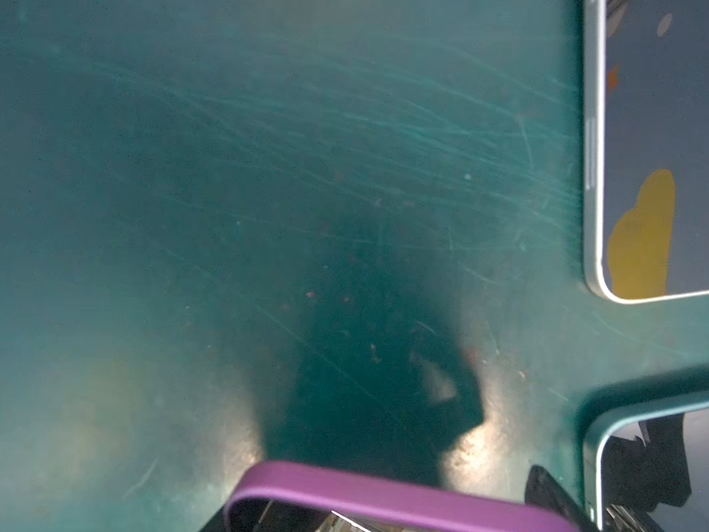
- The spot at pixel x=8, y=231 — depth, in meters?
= 0.104
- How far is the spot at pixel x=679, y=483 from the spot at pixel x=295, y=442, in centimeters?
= 13.3
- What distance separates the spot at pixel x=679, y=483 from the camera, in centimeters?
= 10.0
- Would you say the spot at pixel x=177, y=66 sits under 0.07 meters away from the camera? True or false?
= False
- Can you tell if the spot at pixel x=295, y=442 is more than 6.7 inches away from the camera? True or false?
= False
